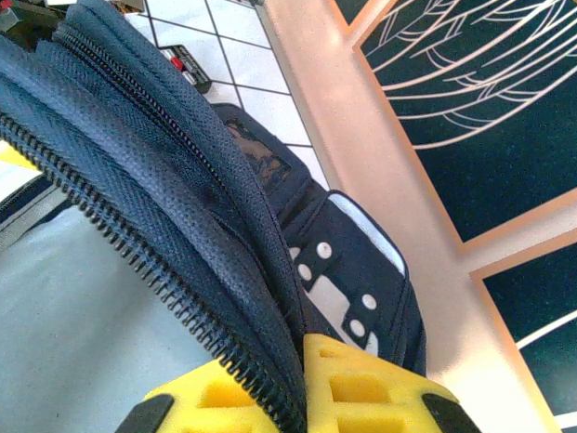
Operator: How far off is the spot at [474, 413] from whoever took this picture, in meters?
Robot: 0.399 m
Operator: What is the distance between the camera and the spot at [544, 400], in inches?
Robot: 13.8 in
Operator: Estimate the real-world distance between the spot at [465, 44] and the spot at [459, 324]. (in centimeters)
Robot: 31.3 cm
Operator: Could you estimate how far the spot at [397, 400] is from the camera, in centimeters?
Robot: 6.1 cm
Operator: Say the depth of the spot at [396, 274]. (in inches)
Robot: 13.8 in
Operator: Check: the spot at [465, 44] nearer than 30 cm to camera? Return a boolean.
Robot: false
